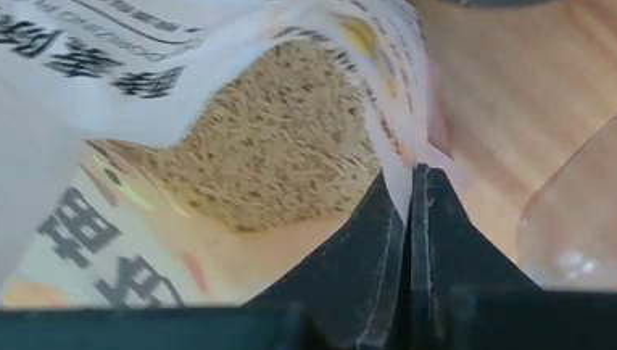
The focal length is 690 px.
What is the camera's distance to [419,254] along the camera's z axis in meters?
0.095

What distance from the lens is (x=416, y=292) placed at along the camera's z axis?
0.083 m

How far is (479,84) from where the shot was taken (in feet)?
1.164

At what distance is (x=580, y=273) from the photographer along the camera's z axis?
38.5 centimetres

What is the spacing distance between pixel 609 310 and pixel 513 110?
13.43 inches

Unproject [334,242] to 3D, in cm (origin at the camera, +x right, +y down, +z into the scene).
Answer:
(0.4, 0.9, 10.1)

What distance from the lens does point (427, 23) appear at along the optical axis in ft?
1.136

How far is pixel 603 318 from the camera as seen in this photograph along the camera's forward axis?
0.033 metres

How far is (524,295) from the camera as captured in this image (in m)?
0.034

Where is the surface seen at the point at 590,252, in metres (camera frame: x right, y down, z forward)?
(0.160, 0.045, 0.381)

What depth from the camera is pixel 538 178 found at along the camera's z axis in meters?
0.369

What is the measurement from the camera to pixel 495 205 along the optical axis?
0.376 metres

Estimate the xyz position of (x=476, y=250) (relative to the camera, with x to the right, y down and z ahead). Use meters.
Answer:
(0.023, 0.010, 0.094)
